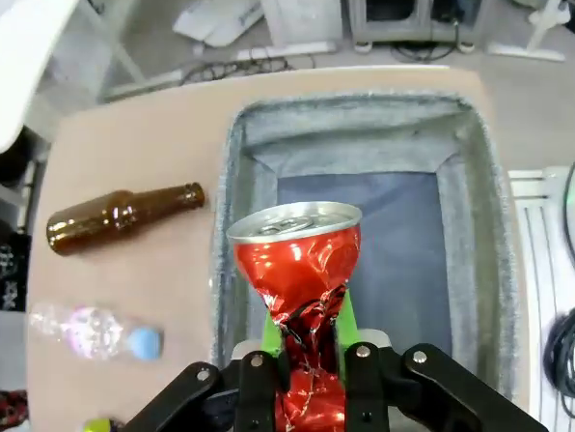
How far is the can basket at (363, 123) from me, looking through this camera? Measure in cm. 30.2 centimetres
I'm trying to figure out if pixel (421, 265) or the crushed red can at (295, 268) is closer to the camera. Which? The crushed red can at (295, 268)
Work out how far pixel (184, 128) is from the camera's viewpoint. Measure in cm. 39.9 centimetres
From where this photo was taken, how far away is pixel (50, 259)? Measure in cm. 37.4 centimetres
